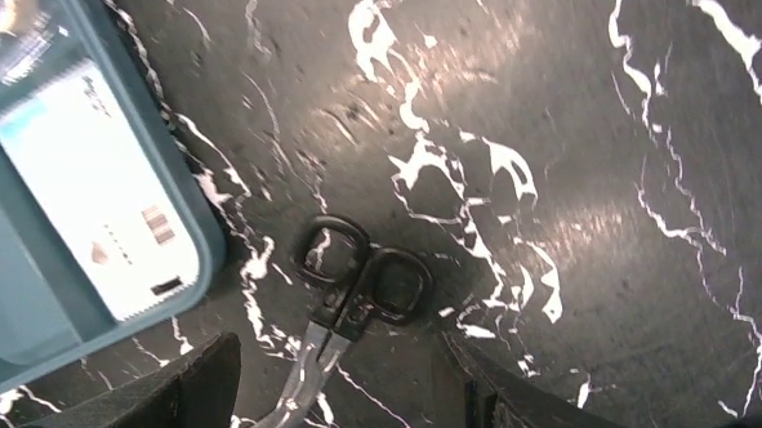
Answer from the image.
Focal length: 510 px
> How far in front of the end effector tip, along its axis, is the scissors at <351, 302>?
2.2 inches from the fingertips.
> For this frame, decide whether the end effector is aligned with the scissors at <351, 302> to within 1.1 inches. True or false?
false
